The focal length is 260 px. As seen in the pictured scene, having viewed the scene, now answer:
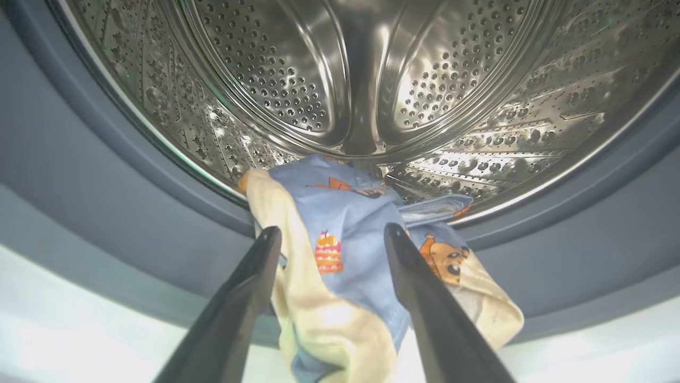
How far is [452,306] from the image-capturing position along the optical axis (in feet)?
0.224

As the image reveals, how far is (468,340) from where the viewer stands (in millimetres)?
60

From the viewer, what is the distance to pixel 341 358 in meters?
0.109

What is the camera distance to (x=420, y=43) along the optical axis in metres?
0.306

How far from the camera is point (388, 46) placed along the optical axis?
0.299 meters

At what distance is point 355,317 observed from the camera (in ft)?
0.384

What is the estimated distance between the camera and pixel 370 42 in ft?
0.966

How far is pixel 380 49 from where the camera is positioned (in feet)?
0.983

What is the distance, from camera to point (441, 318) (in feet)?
0.221
